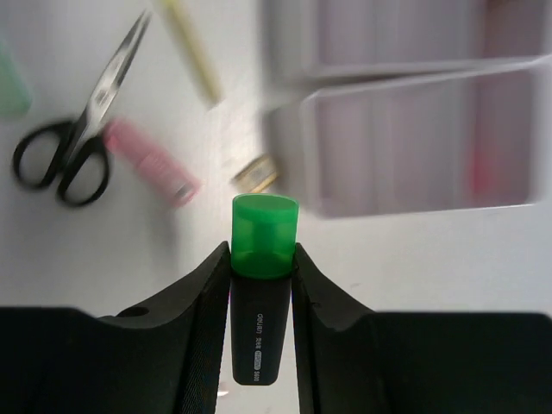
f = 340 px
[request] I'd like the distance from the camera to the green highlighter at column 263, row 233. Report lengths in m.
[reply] About 0.123 meters.
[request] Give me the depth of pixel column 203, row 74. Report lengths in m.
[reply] About 0.277 meters.
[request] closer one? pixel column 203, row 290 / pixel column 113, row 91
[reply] Pixel column 203, row 290.
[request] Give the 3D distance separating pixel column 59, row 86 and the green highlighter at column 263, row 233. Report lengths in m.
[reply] About 0.224 meters.
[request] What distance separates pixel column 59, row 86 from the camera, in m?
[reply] About 0.248 meters.
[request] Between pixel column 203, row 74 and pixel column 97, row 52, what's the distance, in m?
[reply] About 0.079 meters.
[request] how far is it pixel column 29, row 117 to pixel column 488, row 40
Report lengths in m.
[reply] About 0.347 meters.
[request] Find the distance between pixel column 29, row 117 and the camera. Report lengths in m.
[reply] About 0.245 meters.
